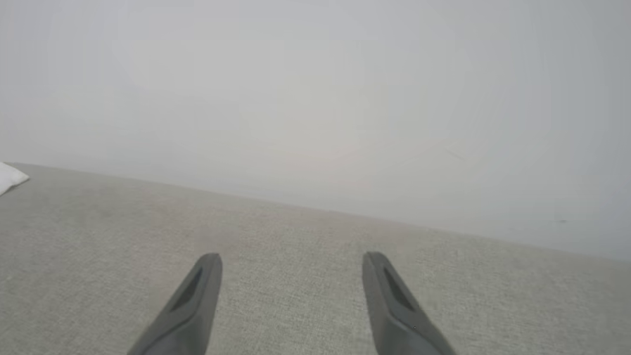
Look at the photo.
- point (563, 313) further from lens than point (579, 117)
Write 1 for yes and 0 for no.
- 0
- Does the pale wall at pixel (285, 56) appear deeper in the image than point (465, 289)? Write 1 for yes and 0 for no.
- 1
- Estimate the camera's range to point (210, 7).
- 0.406 m
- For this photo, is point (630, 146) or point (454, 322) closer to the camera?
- point (454, 322)
